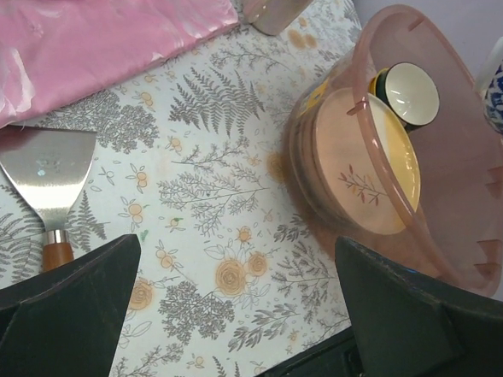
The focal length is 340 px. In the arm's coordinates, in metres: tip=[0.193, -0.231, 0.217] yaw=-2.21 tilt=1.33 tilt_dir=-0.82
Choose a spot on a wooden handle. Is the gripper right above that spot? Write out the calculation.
Wooden handle: at (56, 254)
Spot straight below the gripper: (105, 290)
Offset right in the image ≈ -0.046 m
Offset up in the image ≈ 0.022 m
Image right, in the arm's axes = (cos(yaw), sin(yaw)) = (cos(-2.21), sin(-2.21)) = (-0.597, -0.803)
Image up, in the arm's axes = (-sin(yaw), cos(yaw)) = (0.803, -0.597)
Move = offset right × image right + offset up × image up = -0.046 × (-0.597, -0.803) + 0.022 × (0.803, -0.597) = (0.045, 0.024) m
Goal = tip + move = (0.193, -0.231) + (0.045, 0.024) = (0.238, -0.207) m
Length of the move = √(0.045² + 0.024²) = 0.051 m
Lined up (within 0.02 m)? 0.051 ≥ 0.02, so no
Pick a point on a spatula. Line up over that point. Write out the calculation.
Spatula: at (45, 161)
Spot straight below the gripper: (105, 290)
Offset right in the image ≈ -0.069 m
Offset up in the image ≈ 0.103 m
Image right, in the arm's axes = (cos(yaw), sin(yaw)) = (cos(-2.21), sin(-2.21)) = (-0.597, -0.803)
Image up, in the arm's axes = (-sin(yaw), cos(yaw)) = (0.803, -0.597)
Move = offset right × image right + offset up × image up = -0.069 × (-0.597, -0.803) + 0.103 × (0.803, -0.597) = (0.124, -0.006) m
Goal = tip + move = (0.193, -0.231) + (0.124, -0.006) = (0.317, -0.237) m
Length of the move = √(0.124² + (-0.006)²) = 0.124 m
Already lined up (within 0.02 m)? 0.124 ≥ 0.02, so no
